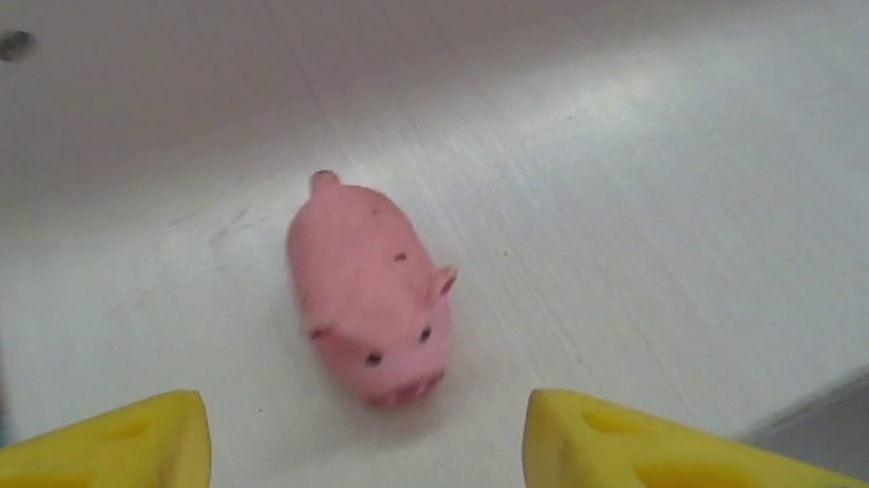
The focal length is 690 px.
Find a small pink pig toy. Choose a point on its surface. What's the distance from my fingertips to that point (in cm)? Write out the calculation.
Where the fingertips would meet: pixel (365, 426), depth ≈ 9.4 cm
Small pink pig toy: pixel (371, 289), depth ≈ 13.6 cm
Forward = object depth − fingertip depth = 13.6 − 9.4 = 4.2 cm
Right of the fingertips ≈ 0.2 cm
Down from the fingertips ≈ -1.1 cm
Distance = √(forward² + right² + down²) = √(4.2² + 0.2² + (-1.1)²) = 4.3 cm
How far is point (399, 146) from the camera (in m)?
0.18
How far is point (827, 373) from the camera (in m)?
0.15
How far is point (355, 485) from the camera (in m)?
0.14
